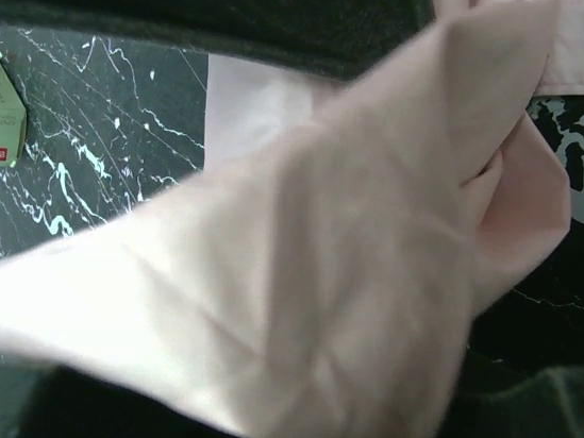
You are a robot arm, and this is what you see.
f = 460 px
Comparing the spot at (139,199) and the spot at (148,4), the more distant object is the spot at (139,199).
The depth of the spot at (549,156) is 4 in.
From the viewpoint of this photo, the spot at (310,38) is 3 in away.
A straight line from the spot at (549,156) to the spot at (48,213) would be 15 in long.
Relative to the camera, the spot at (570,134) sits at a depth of 4 in.
